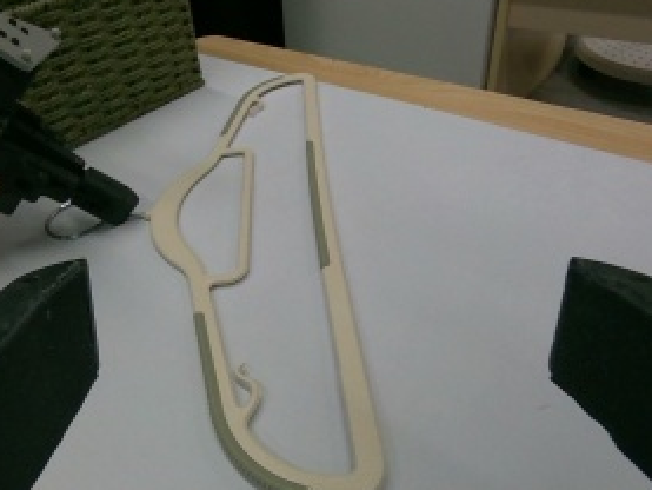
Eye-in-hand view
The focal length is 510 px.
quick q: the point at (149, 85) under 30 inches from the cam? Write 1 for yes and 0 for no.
1

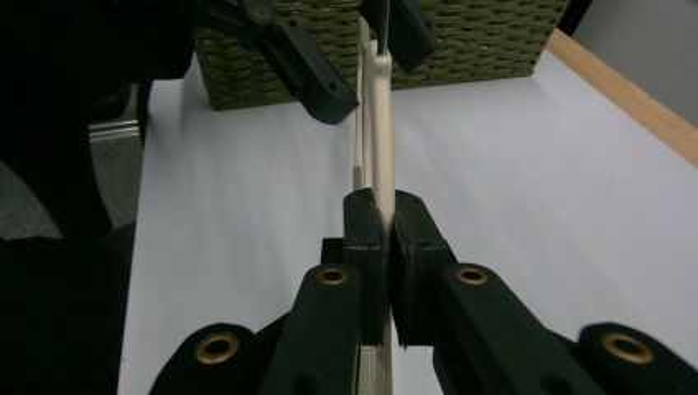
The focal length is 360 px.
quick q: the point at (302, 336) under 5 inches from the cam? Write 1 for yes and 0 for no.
1

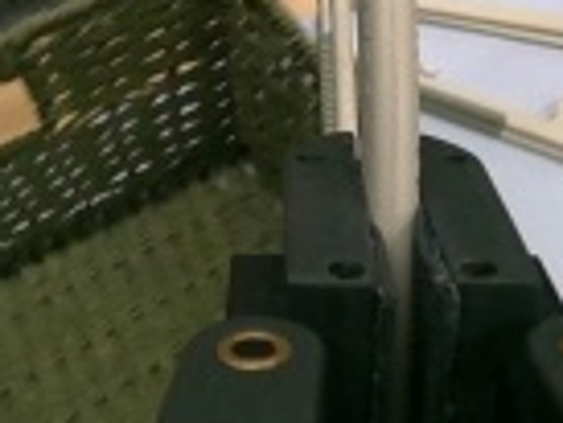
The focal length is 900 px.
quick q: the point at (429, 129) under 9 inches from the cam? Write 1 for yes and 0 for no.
0

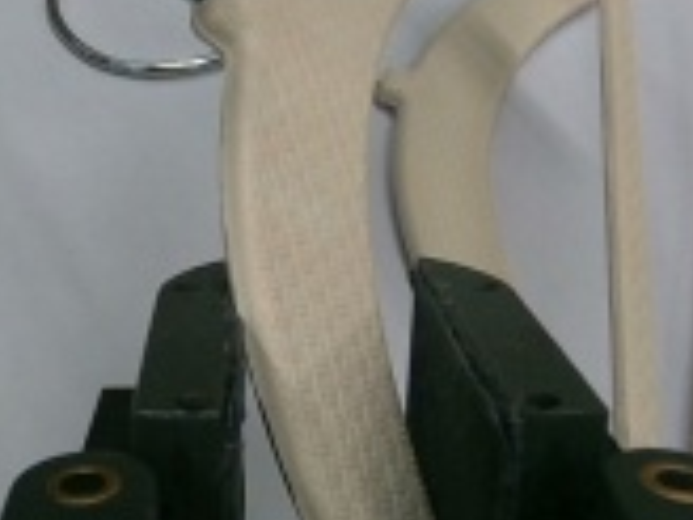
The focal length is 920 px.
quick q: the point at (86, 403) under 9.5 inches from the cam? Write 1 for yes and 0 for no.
1

